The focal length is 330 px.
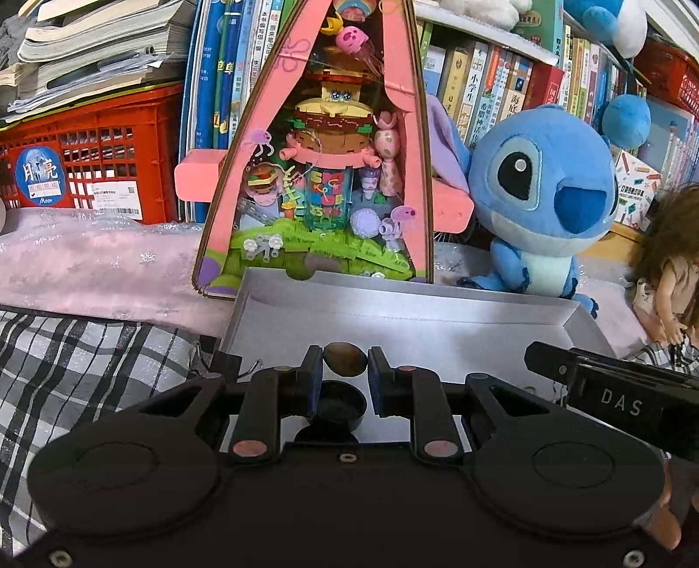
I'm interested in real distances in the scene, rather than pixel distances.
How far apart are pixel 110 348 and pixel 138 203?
0.165m

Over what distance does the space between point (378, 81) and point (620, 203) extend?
1.271ft

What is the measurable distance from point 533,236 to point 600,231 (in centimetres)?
6.7

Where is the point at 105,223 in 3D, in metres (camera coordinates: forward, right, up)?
(0.261, -0.245, 0.053)

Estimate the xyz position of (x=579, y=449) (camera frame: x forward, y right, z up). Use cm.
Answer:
(4.8, 4.9, -3.7)

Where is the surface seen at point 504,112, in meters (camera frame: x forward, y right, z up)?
(0.290, 0.169, 0.175)

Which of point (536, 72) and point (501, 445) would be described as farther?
point (536, 72)

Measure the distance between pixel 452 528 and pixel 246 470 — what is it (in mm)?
39

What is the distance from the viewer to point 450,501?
0.044 metres

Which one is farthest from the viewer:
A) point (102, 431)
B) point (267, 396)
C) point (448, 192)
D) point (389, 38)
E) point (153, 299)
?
point (448, 192)

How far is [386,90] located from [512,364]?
8.21 inches

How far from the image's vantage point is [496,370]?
215 millimetres

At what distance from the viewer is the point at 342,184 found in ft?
0.679

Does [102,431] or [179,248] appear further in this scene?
[179,248]

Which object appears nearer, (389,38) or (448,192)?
(389,38)

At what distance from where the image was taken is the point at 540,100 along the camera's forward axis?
10.10 inches

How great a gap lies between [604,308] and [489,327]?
209 millimetres

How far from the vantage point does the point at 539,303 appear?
0.813 ft

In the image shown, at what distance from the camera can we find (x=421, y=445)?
2.38 inches

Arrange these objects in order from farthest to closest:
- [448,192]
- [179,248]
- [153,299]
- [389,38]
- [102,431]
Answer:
[179,248]
[448,192]
[153,299]
[389,38]
[102,431]

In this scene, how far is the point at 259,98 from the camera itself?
15.0 centimetres

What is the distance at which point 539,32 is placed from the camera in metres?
0.245

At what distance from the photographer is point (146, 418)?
0.061m
